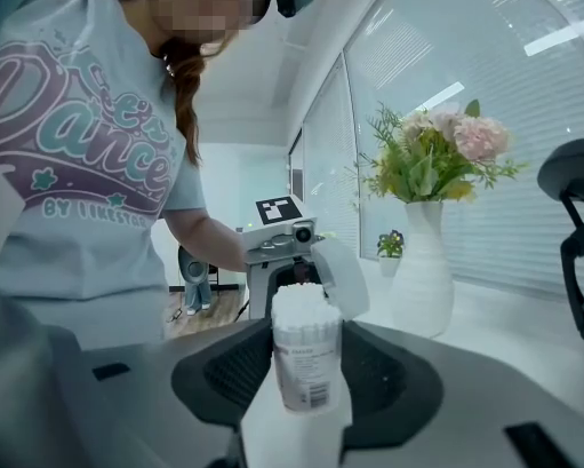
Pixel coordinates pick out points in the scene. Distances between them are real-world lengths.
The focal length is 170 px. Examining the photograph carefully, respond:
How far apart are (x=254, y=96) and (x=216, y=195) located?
1848mm

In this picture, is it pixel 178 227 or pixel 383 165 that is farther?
pixel 178 227

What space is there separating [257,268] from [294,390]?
124 mm

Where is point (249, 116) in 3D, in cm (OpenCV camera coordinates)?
(-79.7, -213.6, 279.0)

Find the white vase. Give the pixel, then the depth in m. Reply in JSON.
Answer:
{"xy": [421, 274], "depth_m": 0.199}

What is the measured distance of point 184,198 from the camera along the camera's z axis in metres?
0.318

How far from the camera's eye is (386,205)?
71.5cm

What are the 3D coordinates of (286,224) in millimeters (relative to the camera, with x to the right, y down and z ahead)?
(-7, -11, 203)

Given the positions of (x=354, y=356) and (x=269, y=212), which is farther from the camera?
(x=269, y=212)

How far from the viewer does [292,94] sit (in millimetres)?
2599

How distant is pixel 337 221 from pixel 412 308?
3.410 feet

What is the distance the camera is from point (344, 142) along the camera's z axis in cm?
107.3

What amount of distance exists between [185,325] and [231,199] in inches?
76.35

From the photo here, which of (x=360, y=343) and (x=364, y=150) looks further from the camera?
(x=364, y=150)

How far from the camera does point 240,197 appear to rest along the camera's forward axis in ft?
9.163

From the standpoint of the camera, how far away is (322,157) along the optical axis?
1474mm

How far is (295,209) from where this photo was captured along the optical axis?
0.726ft

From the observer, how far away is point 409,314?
0.202 m

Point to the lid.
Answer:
(341, 274)
